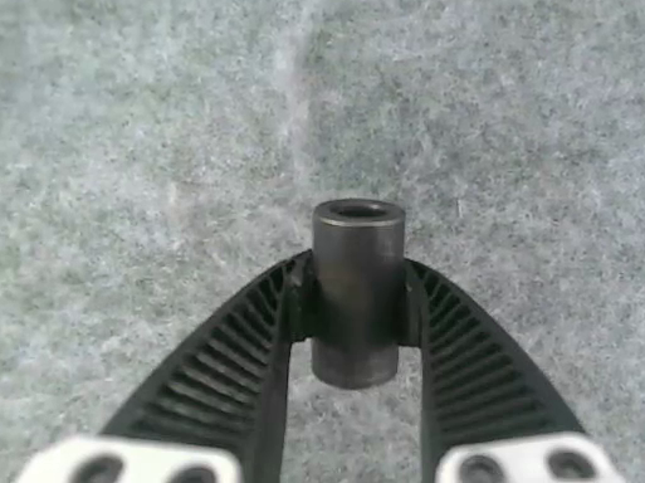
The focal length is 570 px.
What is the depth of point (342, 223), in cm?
11.6
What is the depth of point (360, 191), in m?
0.157
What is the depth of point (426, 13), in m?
0.155
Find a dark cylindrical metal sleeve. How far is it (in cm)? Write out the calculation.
Position in the image: (358, 234)
Endpoints: (357, 388), (359, 199)
Apparent span = √((359 − 357)² + (388 − 199)²) = 189 px
Physical span ≈ 4.1 cm
Distance = focal length × physical span ÷ apparent span = 570 × 4.1 ÷ 189 = 12.4 cm
